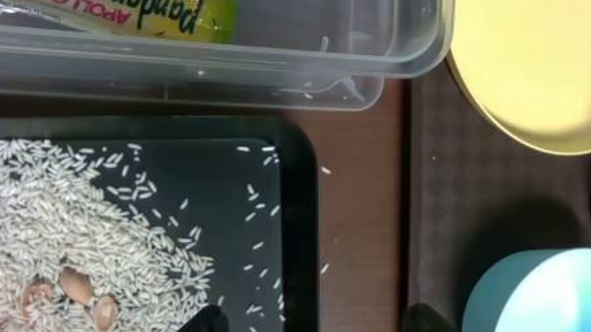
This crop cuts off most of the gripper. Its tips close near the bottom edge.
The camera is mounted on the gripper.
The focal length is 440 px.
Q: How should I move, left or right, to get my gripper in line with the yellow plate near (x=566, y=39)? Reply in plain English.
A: Right, as far as I can tell.
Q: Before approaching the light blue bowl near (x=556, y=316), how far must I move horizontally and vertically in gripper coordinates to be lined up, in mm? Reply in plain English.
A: It's 171mm to the right and 148mm down.
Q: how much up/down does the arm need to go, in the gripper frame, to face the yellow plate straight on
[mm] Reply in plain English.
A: Target offset 24mm up.
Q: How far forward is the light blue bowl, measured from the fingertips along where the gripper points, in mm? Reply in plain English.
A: The light blue bowl is 156mm ahead.
